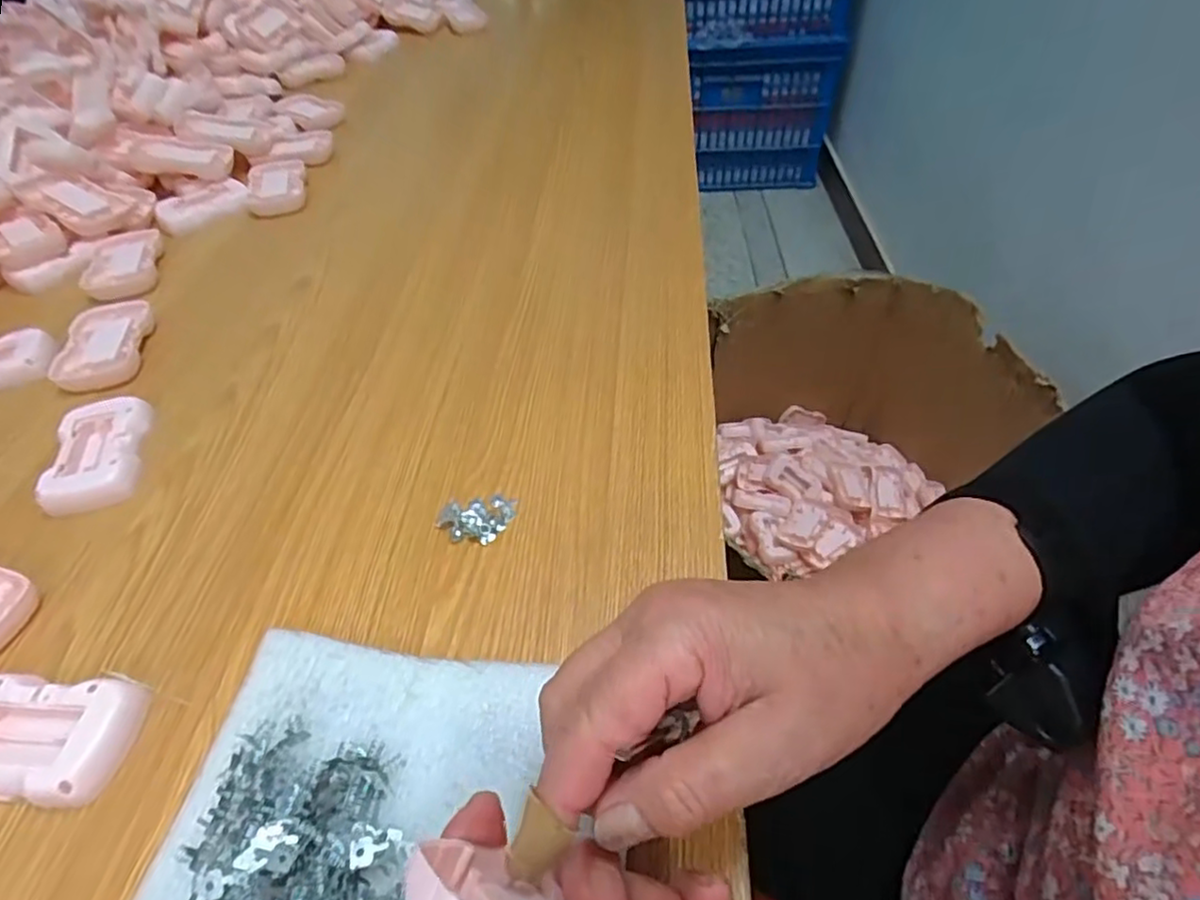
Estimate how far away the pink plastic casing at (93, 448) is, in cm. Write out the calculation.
Edge pixels: (121, 396), (74, 513)
Actual span ≈ 8.2 cm
Apparent span = sqrt((121 - 74)^2 + (513 - 396)^2) = 126 px
Focal length ≈ 640 px
Distance from the camera = focal length * actual span / apparent span = 640 * 8.2 / 126 = 41.7 cm
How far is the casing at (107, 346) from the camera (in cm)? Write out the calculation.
Edge pixels: (49, 378), (149, 304)
Actual span ≈ 9.5 cm
Apparent span = sqrt((149 - 49)^2 + (378 - 304)^2) = 124 px
Distance from the camera = focal length * actual span / apparent span = 640 * 9.5 / 124 = 49.0 cm
